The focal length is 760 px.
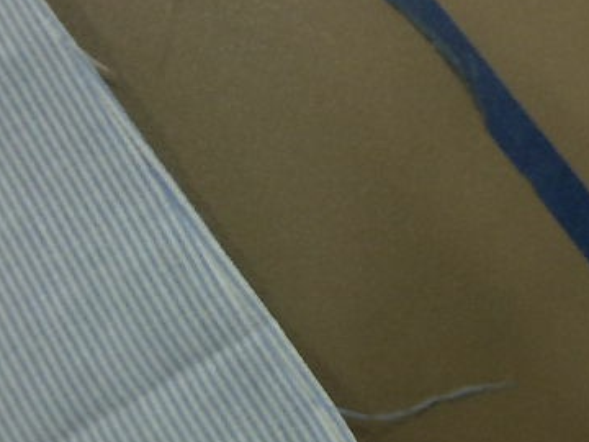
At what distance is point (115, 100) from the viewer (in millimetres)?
190

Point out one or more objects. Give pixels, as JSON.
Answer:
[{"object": "loose thread", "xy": [426, 403]}]

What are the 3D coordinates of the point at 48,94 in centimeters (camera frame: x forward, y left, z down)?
(19.1, 6.0, -3.1)

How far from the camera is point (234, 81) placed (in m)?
0.187

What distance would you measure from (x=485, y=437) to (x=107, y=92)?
0.399 feet

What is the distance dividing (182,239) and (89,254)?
2.3 cm

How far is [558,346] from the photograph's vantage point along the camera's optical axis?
0.166 metres

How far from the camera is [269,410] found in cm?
16.8

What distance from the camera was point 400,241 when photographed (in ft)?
0.573

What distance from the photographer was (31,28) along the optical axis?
7.68 inches

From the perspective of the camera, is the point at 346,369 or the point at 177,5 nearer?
the point at 346,369

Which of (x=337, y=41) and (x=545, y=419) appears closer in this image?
(x=545, y=419)

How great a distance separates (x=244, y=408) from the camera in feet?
0.555

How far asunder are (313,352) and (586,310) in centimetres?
6.3

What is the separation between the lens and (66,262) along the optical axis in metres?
0.182

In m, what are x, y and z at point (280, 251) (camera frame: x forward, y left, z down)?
(0.178, 0.003, 0.007)

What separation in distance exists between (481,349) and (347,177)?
0.166ft

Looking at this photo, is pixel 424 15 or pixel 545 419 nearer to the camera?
pixel 545 419
